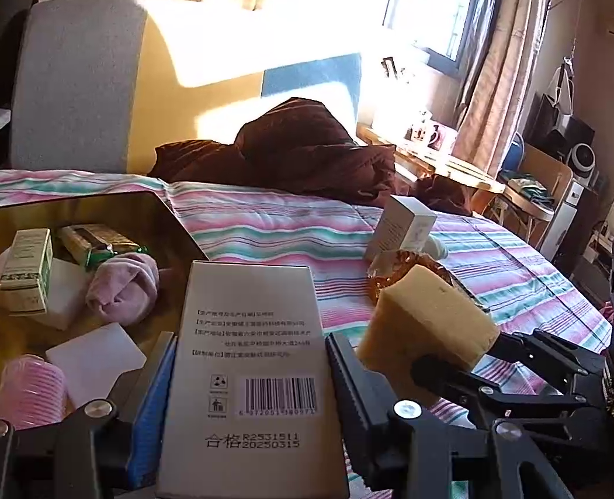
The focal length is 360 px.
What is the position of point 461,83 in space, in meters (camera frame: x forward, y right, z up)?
(1.604, 0.835, 0.843)

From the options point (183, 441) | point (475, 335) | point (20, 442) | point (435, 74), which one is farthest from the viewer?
point (435, 74)

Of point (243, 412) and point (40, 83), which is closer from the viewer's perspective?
point (243, 412)

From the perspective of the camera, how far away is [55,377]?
15.1 centimetres

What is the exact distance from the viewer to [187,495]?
6.6 centimetres

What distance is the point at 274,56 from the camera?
0.99 metres

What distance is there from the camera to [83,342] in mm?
194

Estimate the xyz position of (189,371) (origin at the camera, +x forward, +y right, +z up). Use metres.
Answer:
(0.095, -0.033, -0.035)

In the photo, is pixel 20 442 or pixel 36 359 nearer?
pixel 20 442

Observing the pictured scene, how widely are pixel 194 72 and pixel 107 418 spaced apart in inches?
40.55

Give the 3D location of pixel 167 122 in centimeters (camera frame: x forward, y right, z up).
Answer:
(91.6, -38.7, 36.3)

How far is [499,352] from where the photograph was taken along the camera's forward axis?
0.22 metres

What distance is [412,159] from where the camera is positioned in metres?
1.22

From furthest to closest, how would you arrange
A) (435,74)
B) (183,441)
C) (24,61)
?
(435,74), (24,61), (183,441)

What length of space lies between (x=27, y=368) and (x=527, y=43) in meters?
2.17

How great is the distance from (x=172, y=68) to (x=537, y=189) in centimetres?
196.2

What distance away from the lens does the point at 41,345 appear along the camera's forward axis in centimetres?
20.3

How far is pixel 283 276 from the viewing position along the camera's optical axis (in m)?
0.13

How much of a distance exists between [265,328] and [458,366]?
0.13 metres

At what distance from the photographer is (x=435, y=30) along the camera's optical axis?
1598 mm

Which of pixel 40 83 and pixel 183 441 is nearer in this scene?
pixel 183 441

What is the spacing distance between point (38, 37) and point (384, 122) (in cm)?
133.2

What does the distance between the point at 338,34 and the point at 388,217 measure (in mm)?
921
